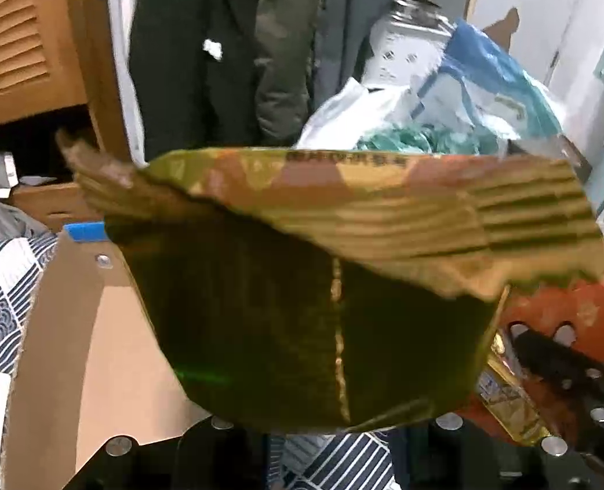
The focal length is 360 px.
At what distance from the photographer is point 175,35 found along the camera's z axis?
1.451ft

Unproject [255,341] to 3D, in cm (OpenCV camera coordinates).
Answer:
(-0.8, 1.6, 5.8)

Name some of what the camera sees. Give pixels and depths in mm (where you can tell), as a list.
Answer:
- long gold snack packet (335, 288)
- open cardboard box (92, 352): 338 mm

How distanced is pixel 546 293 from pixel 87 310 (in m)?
0.418

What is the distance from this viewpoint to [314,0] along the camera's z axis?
397 millimetres

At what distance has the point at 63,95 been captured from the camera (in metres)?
0.537

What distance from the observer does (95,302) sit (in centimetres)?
36.7

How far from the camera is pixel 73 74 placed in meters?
0.509

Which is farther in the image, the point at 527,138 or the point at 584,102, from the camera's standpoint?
the point at 584,102

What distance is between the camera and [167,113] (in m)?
0.515

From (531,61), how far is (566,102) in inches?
10.97

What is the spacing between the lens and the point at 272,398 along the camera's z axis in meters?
0.065

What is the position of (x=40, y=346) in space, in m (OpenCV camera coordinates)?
(-0.243, 0.088, 0.252)

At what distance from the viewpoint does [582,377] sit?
98 mm

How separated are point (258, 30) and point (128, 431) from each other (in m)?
0.528

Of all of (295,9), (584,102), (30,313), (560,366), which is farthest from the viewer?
(584,102)

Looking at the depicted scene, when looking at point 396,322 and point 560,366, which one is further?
point 560,366

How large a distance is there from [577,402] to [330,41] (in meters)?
0.531
